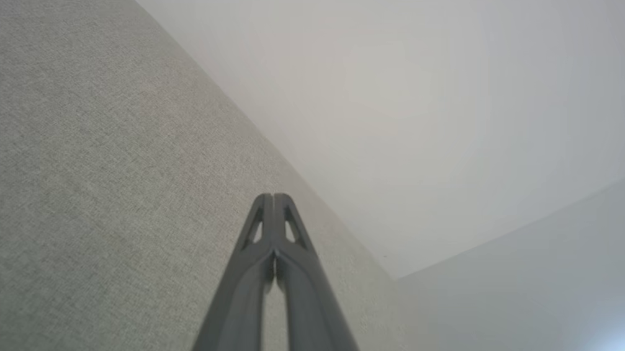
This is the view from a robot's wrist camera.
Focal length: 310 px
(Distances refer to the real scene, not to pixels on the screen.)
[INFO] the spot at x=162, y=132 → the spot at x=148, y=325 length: 15.3 cm.
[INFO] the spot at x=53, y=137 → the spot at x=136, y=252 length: 8.9 cm.
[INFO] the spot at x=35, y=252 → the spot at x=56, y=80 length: 12.6 cm.
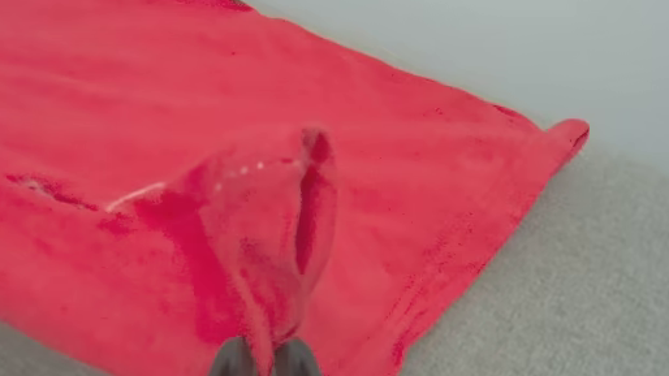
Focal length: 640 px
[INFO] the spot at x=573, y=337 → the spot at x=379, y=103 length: 13.3 cm.
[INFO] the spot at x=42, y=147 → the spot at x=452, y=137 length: 17.0 cm.
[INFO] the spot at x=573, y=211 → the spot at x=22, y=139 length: 23.8 cm.
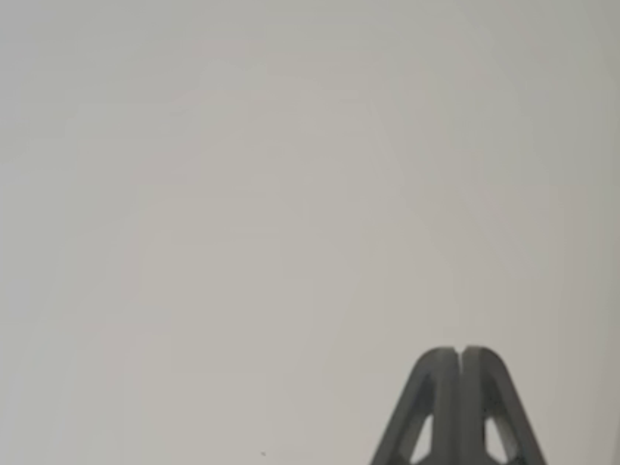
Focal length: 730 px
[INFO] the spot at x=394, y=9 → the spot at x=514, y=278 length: 26.5 cm.
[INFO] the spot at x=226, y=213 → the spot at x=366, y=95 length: 16.2 cm.
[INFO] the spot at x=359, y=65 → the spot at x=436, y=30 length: 6.9 cm.
